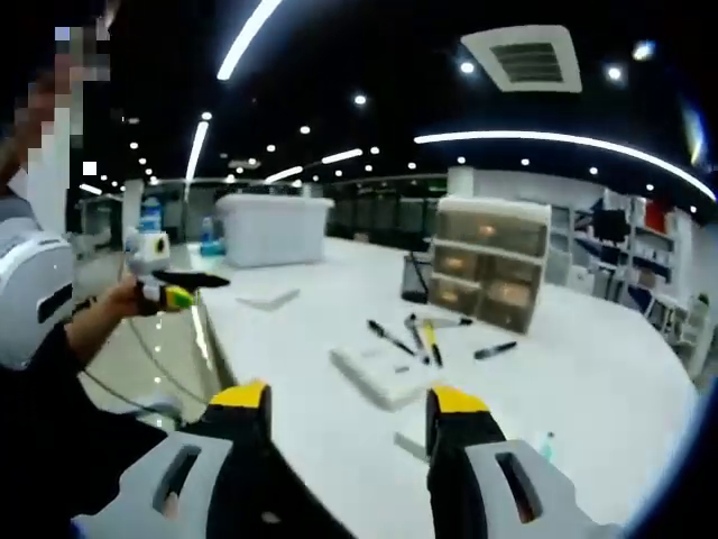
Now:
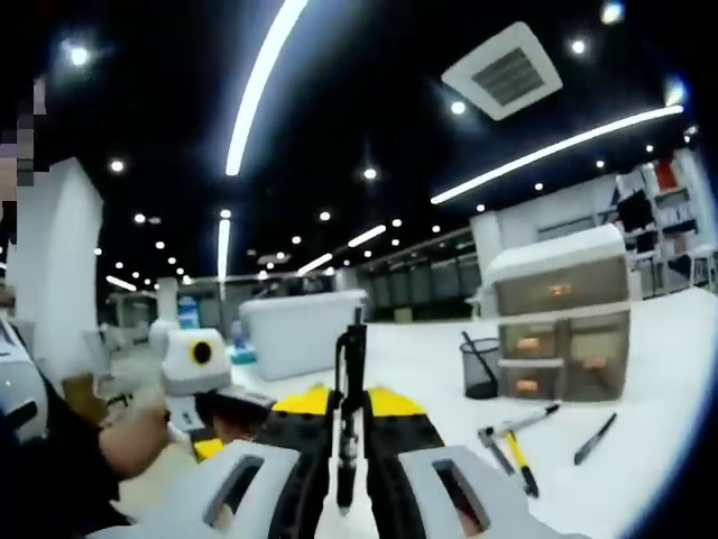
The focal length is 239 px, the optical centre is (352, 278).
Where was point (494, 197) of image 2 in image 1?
[477, 154]
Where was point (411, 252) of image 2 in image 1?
[382, 181]
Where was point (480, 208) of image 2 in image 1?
[461, 160]
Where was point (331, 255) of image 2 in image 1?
[302, 168]
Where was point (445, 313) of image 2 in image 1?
[404, 246]
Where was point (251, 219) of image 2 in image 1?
[230, 124]
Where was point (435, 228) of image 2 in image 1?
[411, 165]
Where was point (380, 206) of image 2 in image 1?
[361, 130]
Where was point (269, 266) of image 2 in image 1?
[239, 171]
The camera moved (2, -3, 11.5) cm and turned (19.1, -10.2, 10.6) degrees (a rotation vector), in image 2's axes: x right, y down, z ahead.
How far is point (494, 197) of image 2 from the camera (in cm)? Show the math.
In image 1: (477, 154)
Lens distortion: too large to triangulate
Estimated depth ≈ 436.7 cm
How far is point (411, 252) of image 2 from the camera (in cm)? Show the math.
In image 1: (382, 181)
Lens distortion: small
Corrected for the turn = (382, 181) rotated by (-19.1, 10.2, -10.6) degrees = (412, 256)
Shift in y = 256 - 252 = 4 px, too small to triangulate
Estimated depth ≈ 561.1 cm
